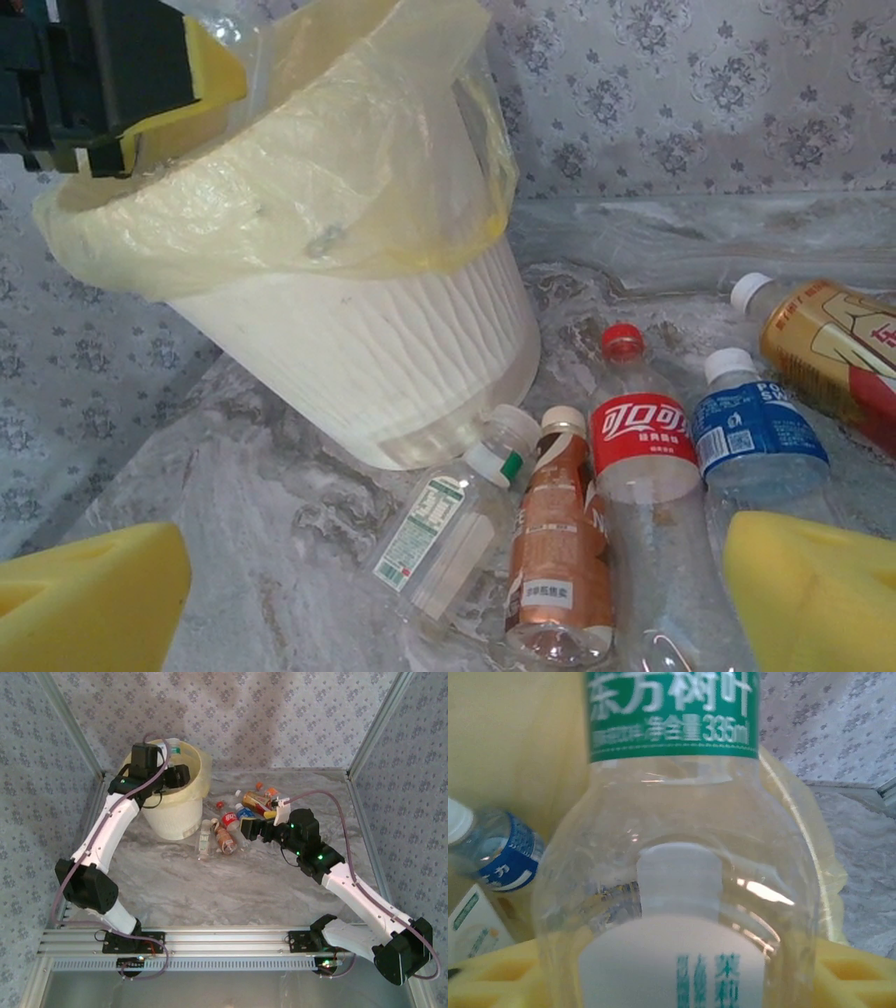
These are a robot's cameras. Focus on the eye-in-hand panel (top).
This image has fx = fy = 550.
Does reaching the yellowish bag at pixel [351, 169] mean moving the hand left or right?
Easy: left.

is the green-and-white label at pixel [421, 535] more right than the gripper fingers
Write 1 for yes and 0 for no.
0

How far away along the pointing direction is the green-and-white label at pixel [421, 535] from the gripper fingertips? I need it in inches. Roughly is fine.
The green-and-white label at pixel [421, 535] is 8in ahead.

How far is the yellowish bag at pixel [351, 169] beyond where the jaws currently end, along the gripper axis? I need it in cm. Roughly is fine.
Still 19cm.

